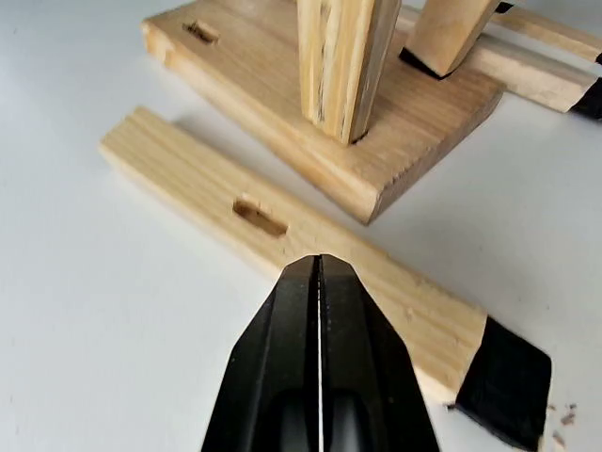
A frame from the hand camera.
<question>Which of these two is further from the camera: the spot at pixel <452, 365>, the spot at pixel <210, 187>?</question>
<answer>spot at pixel <210, 187></answer>
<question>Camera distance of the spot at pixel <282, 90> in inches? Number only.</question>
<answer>7.3</answer>
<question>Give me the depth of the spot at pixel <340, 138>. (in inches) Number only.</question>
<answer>6.5</answer>
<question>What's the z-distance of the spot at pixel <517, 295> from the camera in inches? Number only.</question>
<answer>5.4</answer>
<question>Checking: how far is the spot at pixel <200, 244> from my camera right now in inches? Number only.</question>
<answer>6.0</answer>
